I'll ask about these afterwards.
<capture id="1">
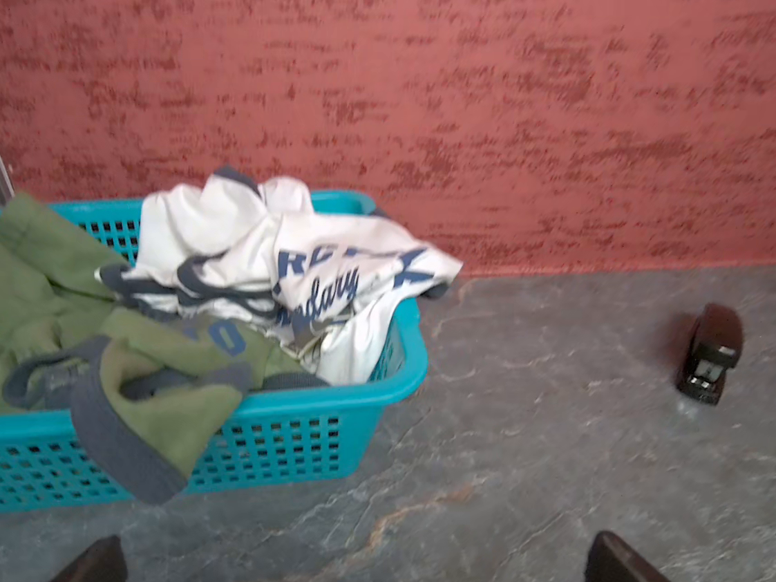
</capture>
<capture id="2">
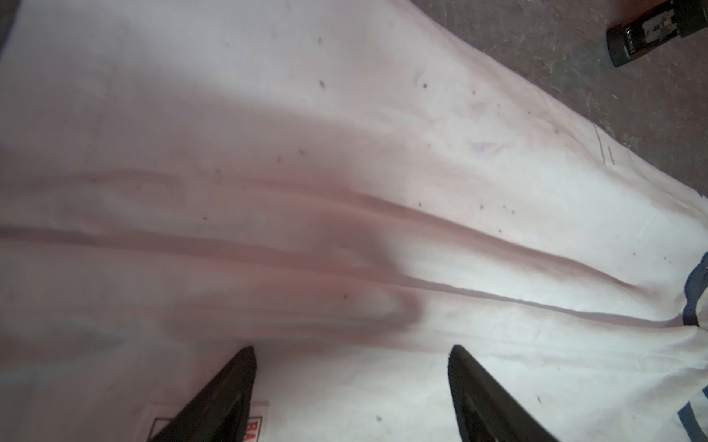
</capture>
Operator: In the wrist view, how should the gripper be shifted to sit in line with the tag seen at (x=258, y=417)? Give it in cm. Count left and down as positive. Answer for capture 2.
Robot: [+3.5, +1.9]
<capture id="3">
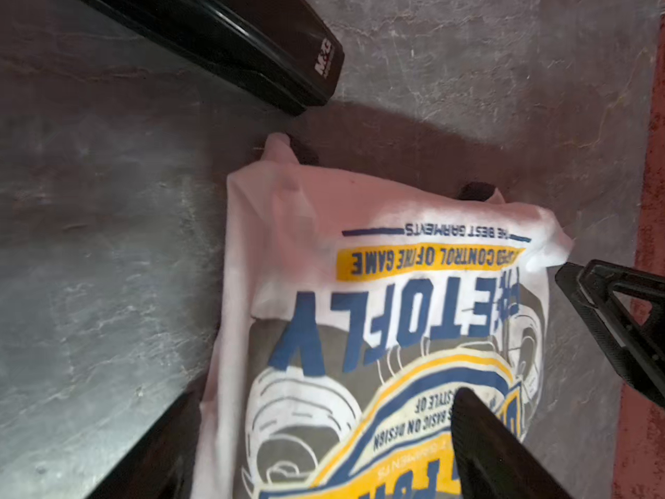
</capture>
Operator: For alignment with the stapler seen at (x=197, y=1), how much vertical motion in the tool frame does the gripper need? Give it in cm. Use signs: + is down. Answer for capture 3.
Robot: -9.2
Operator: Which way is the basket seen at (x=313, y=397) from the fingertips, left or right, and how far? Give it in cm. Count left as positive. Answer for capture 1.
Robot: +1.8
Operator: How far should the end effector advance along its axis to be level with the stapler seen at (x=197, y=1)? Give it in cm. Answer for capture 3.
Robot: 6.1
